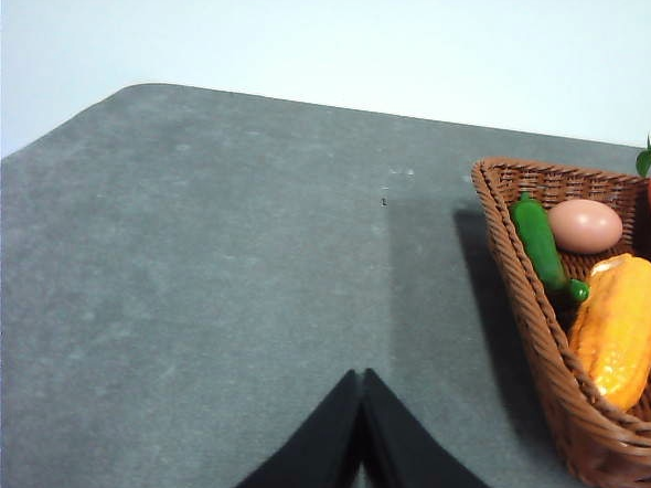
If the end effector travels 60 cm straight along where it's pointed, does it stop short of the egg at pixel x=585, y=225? no
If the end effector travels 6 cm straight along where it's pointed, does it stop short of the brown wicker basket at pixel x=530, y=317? yes
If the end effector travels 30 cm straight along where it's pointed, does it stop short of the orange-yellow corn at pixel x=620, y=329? no
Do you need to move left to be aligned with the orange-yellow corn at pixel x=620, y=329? no
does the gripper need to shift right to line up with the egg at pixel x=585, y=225 yes
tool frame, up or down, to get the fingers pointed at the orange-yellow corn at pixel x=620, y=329 You'd move down.
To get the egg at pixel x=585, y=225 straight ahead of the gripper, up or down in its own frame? The gripper should go down.
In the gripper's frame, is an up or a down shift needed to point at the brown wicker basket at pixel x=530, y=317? Move the gripper down.
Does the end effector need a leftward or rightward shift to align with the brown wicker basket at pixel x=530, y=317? From what I can see, right.
